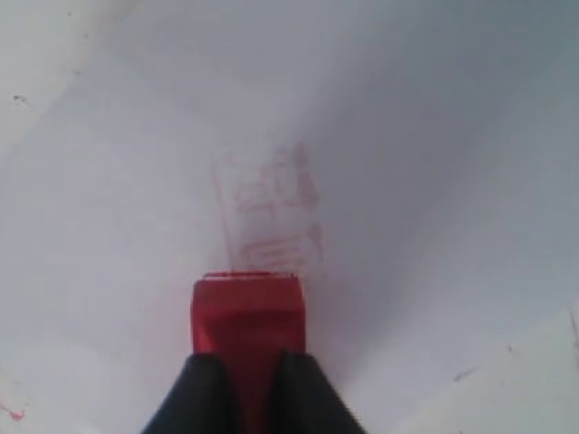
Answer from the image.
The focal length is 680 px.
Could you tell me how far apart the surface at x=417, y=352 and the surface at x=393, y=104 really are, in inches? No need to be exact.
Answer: 2 inches
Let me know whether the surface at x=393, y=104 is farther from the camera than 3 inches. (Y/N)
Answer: Y
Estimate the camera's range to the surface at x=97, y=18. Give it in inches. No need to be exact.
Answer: 6 inches
